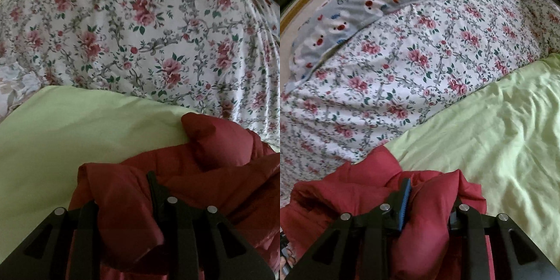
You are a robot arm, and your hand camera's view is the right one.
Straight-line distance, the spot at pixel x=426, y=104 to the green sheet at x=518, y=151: 20.6 cm.
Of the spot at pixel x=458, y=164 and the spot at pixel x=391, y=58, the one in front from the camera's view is the spot at pixel x=458, y=164.
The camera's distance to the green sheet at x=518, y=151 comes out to 15.6 cm.
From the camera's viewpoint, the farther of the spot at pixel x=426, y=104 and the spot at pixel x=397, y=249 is the spot at pixel x=426, y=104.
